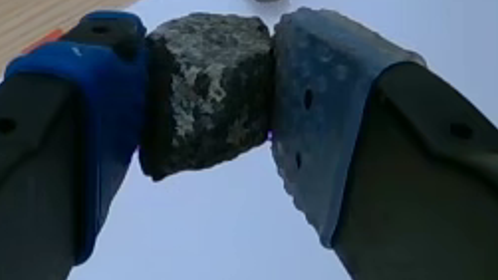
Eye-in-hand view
Input: To grasp the grey-brown speckled mineral at (x=209, y=98), what opening width is needed in cm?
Output: around 2.4 centimetres
Input: Depth to the grey-brown speckled mineral at (x=209, y=98), please. I need it in cm.
Output: around 13.8 centimetres
